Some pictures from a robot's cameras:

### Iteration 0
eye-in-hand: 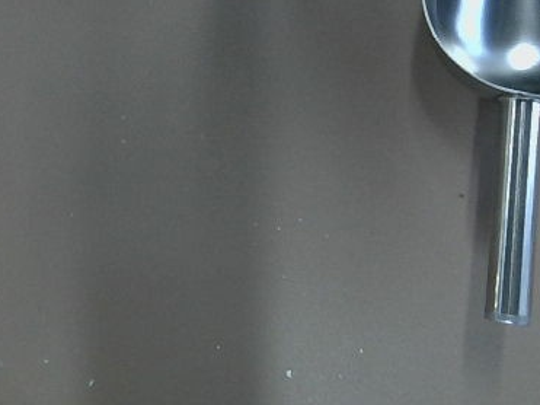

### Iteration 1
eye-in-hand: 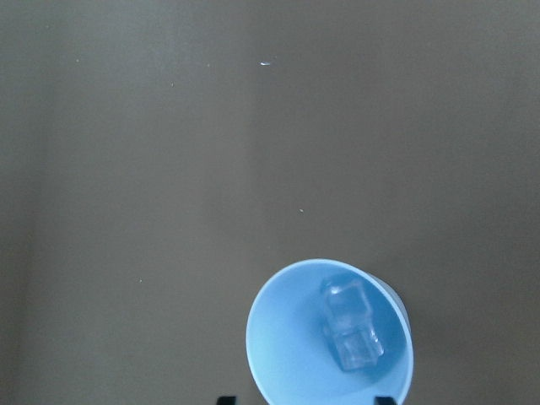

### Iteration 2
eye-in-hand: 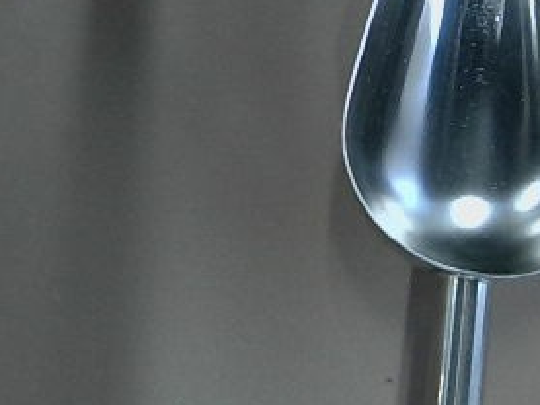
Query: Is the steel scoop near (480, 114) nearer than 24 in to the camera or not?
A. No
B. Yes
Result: B
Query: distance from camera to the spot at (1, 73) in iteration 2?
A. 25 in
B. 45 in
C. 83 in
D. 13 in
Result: D
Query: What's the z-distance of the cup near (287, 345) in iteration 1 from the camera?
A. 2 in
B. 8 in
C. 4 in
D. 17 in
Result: B
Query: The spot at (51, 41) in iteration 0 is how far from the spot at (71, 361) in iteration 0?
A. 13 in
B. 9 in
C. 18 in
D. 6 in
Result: D
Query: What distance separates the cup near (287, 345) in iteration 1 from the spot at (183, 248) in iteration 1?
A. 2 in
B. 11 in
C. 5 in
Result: C
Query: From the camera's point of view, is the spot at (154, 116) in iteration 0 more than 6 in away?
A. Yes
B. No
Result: A
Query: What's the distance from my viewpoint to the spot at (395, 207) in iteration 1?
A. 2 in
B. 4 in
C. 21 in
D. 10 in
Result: D
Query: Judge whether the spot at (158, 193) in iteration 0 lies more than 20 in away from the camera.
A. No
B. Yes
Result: A
